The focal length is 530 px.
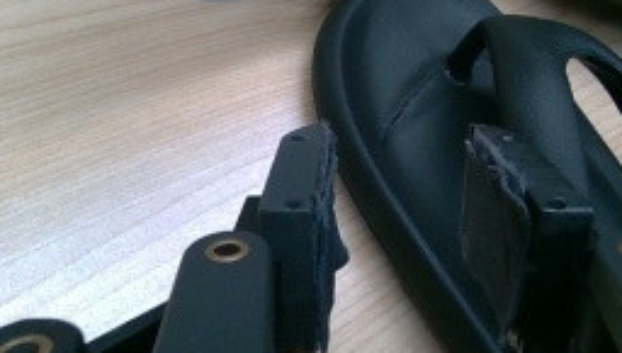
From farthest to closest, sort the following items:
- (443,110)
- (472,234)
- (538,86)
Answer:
1. (443,110)
2. (538,86)
3. (472,234)

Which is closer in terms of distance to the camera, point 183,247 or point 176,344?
point 176,344

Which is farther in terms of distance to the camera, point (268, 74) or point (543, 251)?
point (268, 74)

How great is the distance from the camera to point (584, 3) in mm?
287

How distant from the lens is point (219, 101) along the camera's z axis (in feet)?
0.696

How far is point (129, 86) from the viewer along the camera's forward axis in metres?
0.206

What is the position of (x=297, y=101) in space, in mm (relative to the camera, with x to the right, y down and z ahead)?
(-5, -31, 220)

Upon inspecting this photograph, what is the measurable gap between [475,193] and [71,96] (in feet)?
0.524

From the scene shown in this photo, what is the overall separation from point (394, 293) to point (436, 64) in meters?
0.098

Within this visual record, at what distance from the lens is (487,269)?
9.3 cm

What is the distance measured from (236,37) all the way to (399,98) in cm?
7.4

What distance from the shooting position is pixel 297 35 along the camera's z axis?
23.3cm

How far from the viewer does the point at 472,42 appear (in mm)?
206

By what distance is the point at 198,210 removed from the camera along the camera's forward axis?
0.193 m

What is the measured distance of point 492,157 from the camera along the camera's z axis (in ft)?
0.303

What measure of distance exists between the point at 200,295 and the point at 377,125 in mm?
145

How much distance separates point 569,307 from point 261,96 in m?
0.161

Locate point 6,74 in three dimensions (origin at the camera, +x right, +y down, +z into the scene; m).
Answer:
(-0.110, -0.037, 0.198)

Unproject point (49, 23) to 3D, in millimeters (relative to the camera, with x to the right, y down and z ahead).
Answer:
(-101, -60, 210)

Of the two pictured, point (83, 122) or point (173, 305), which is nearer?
point (173, 305)

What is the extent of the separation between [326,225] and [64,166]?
13.5 centimetres

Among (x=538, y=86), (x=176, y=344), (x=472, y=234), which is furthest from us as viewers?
(x=538, y=86)

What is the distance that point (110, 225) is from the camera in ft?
0.605
